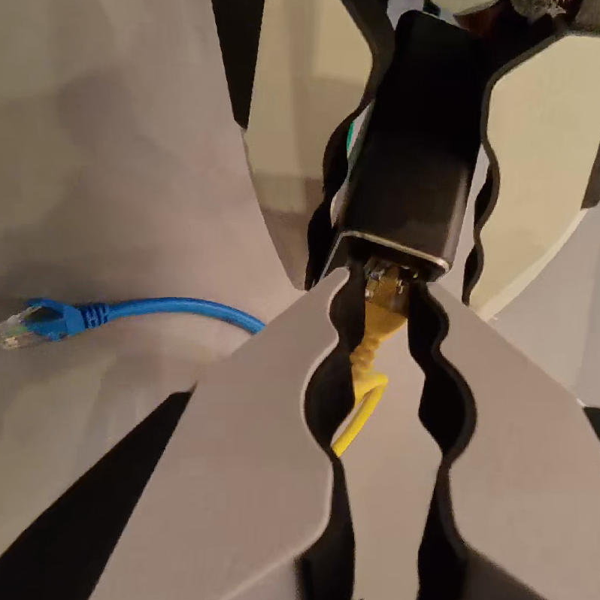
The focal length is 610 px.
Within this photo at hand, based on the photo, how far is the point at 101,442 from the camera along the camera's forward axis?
0.847 ft

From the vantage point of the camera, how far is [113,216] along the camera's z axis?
27.1 cm

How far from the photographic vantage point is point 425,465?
357mm

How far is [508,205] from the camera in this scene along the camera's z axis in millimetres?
147

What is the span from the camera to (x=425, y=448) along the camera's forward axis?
35.8cm
